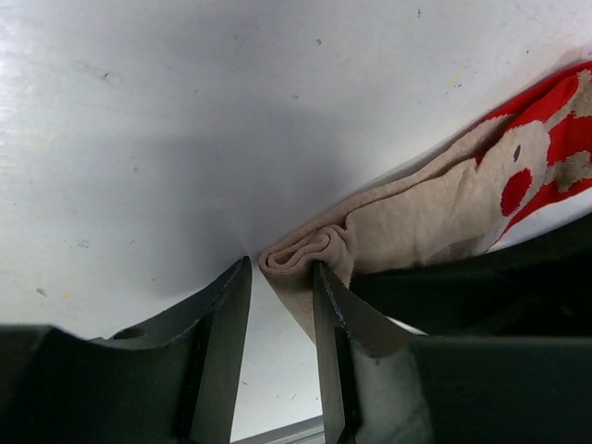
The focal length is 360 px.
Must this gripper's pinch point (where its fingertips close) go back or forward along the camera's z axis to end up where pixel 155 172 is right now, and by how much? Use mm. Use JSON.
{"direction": "back", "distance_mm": 37}

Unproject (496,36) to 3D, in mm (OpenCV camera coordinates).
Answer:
(74, -69, 131)

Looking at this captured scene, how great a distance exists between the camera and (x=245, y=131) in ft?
0.379

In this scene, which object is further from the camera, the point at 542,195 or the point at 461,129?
the point at 542,195

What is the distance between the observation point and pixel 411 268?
0.171 m

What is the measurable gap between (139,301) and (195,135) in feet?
0.236

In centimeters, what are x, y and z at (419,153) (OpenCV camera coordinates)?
(5.3, -3.0, 15.3)

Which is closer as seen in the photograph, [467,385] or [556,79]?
[467,385]

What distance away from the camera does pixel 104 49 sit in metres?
0.087

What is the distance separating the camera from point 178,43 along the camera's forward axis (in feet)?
0.305

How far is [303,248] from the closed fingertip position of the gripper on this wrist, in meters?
0.013

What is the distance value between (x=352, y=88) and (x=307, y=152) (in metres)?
0.026

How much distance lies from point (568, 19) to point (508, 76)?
1.11 inches

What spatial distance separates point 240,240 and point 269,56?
0.068 m

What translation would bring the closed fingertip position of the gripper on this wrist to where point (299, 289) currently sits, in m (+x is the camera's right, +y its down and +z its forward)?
(0.008, 0.012, 0.016)

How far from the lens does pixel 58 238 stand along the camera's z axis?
112mm

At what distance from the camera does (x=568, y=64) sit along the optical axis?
155mm

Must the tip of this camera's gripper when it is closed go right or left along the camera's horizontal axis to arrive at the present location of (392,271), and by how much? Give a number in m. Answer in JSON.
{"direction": "right", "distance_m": 0.053}

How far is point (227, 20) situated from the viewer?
0.309ft

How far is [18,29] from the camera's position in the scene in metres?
0.079

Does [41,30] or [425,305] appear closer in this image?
[41,30]

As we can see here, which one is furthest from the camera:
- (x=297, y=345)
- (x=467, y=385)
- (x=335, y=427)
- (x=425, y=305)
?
(x=297, y=345)

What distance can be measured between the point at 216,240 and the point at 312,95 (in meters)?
0.063

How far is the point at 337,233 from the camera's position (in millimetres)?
155

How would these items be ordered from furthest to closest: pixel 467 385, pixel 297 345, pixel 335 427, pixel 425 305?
pixel 297 345 → pixel 425 305 → pixel 335 427 → pixel 467 385

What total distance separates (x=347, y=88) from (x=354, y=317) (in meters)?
0.076

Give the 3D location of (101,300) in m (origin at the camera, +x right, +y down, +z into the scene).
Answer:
(-0.072, 0.028, 0.134)
